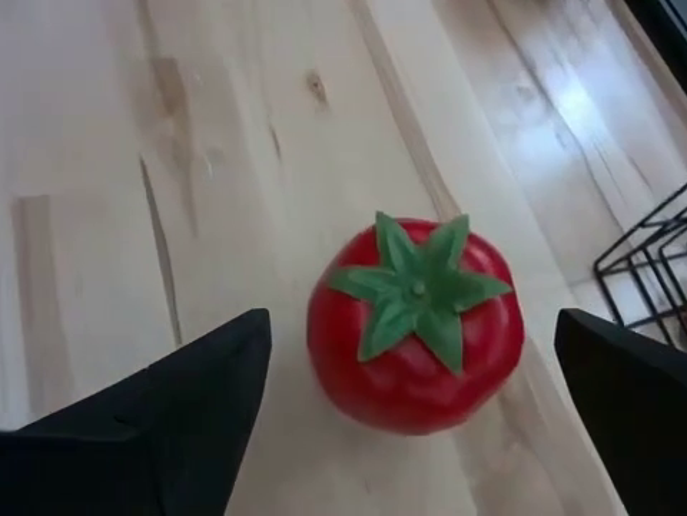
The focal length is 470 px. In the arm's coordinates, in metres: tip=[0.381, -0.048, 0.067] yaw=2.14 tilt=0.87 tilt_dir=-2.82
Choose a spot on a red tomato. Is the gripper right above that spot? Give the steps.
Red tomato: pixel (414, 340)
Where the gripper would land: (405, 352)
Offset right in the image ≈ 0.002 m
Offset up in the image ≈ 0.003 m
Image right, in the arm's axes = (cos(yaw), sin(yaw)) = (cos(2.14), sin(2.14)) = (-0.539, 0.842)
Image up, in the arm's axes = (-sin(yaw), cos(yaw)) = (-0.842, -0.539)
Move = offset right × image right + offset up × image up = 0.002 × (-0.539, 0.842) + 0.003 × (-0.842, -0.539) = (-0.004, 0.000) m
New position = tip + move = (0.381, -0.048) + (-0.004, 0.000) = (0.377, -0.048) m
Distance to move = √((-0.004)² + 0.000²) = 0.004 m
Lined up (within 0.02 m)? 0.004 < 0.02, so yes
